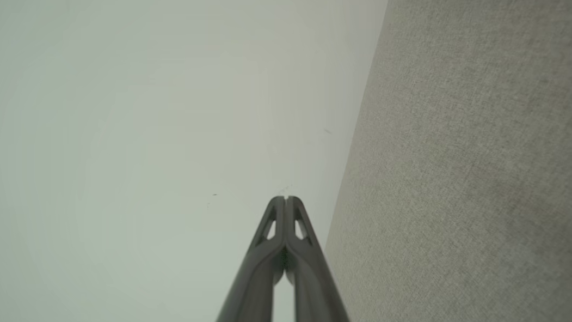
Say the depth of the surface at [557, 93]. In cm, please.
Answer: 11.5 centimetres.
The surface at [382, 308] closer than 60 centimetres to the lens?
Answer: Yes.
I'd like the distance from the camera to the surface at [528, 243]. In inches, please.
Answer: 4.7 inches.
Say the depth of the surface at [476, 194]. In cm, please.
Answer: 15.3 centimetres.
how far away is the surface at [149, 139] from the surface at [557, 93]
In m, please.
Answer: 0.536 metres.
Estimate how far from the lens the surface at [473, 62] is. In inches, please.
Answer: 6.7 inches.
